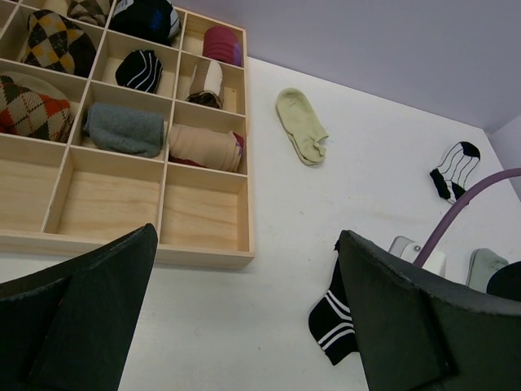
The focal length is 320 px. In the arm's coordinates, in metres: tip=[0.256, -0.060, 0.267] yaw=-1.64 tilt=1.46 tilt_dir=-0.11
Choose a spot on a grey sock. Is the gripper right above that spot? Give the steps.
Grey sock: pixel (122, 129)
Where the gripper would land: (168, 328)
Offset right in the image ≈ -0.103 m
Offset up in the image ≈ 0.226 m
Image right, in the arm's axes = (cos(yaw), sin(yaw)) = (cos(-1.64), sin(-1.64)) = (-0.069, -0.998)
Image up, in the arm's axes = (-sin(yaw), cos(yaw)) = (0.998, -0.069)
Move = offset right × image right + offset up × image up = -0.103 × (-0.069, -0.998) + 0.226 × (0.998, -0.069) = (0.233, 0.087) m
Target = tip + move = (0.256, -0.060) + (0.233, 0.087) = (0.489, 0.027) m
Length of the move = √(0.233² + 0.087²) = 0.249 m
Lined up (within 0.02 m)? 0.249 ≥ 0.02, so no
